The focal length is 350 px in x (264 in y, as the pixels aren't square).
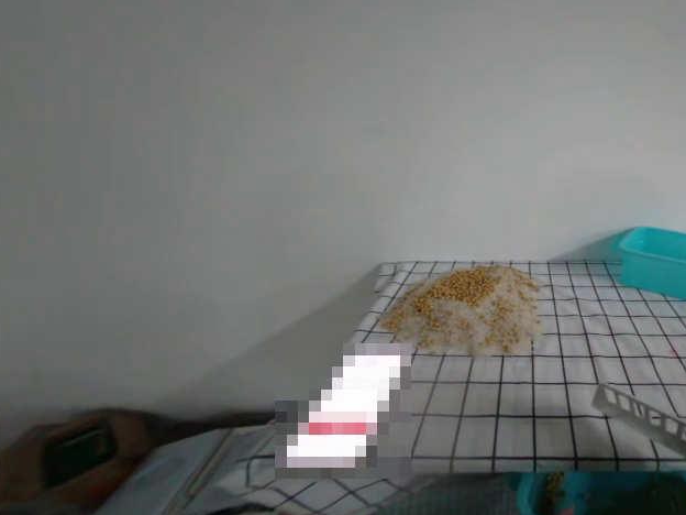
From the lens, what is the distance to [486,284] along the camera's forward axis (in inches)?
21.28

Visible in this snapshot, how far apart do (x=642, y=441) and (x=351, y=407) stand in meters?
0.31

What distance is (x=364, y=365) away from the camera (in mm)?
455

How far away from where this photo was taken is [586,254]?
570 mm

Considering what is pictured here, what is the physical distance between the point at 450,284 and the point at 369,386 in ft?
0.73

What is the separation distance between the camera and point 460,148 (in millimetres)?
640

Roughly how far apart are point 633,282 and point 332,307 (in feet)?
2.13

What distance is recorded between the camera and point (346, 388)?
45.3cm

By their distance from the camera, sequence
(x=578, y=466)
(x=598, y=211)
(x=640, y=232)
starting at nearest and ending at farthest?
(x=578, y=466) < (x=640, y=232) < (x=598, y=211)

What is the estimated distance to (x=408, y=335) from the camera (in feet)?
1.67

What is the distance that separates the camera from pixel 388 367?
1.483 feet

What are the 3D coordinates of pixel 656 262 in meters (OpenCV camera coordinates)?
(0.457, 0.019, 0.409)

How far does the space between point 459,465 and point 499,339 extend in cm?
17.9

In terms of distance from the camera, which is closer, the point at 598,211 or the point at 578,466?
the point at 578,466

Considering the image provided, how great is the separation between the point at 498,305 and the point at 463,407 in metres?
0.18

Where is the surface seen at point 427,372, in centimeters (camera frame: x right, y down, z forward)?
(9.4, 18.6, 43.9)

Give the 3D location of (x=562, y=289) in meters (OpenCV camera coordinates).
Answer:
(0.342, 0.080, 0.515)

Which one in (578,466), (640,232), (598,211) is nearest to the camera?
(578,466)

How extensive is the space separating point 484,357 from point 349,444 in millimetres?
171

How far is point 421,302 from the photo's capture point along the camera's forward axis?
21.48 inches

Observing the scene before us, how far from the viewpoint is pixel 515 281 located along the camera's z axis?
549 mm

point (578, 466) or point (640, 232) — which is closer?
point (578, 466)

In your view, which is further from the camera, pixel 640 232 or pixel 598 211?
pixel 598 211
